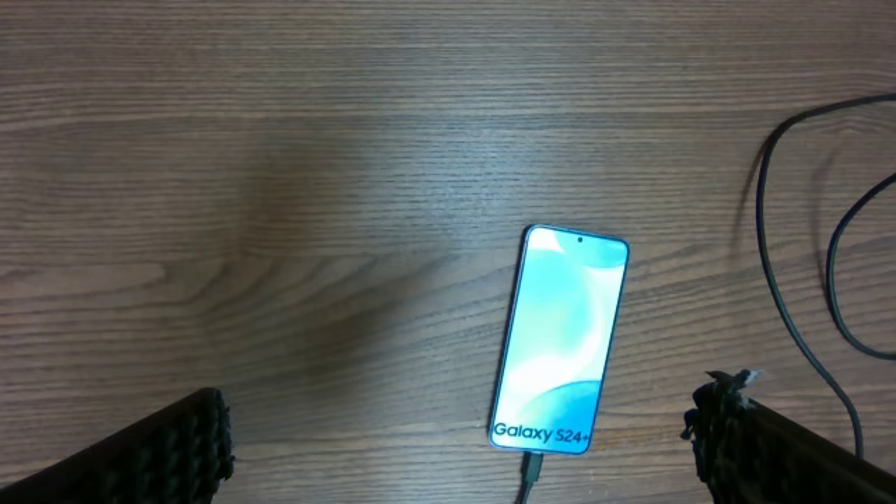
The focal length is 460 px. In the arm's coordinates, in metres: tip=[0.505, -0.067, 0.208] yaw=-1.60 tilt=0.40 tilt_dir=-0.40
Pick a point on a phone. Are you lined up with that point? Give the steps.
Phone: pixel (574, 261)
Going straight down, the gripper lands at: (399, 277)
Error right in the picture ≈ 0.119 m
Error up in the picture ≈ 0.010 m
Picture right, in the arm's axes = (cos(yaw), sin(yaw)) = (cos(-1.60), sin(-1.60)) = (-0.029, -1.000)
Picture up, in the arm's axes = (-sin(yaw), cos(yaw)) = (1.000, -0.029)
Move = error right × picture right + error up × picture up = 0.119 × (-0.029, -1.000) + 0.010 × (1.000, -0.029) = (0.007, -0.119) m
Target = tip + move = (0.505, -0.067) + (0.007, -0.119) = (0.512, -0.186) m
Distance to move = √(0.007² + (-0.119)²) = 0.119 m
Lined up (within 0.02 m)? 0.119 ≥ 0.02, so no
